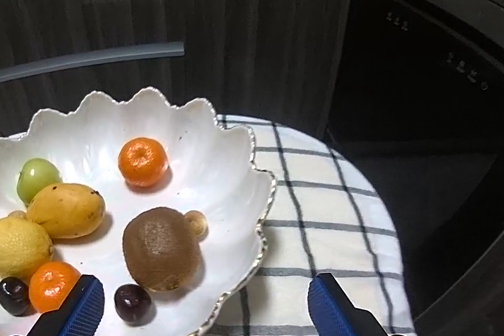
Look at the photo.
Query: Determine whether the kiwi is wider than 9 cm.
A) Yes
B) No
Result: B
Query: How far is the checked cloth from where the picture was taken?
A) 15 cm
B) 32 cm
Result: B
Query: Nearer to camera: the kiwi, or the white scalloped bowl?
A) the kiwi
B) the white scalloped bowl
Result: A
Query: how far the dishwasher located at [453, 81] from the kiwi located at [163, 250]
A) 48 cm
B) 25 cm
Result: A
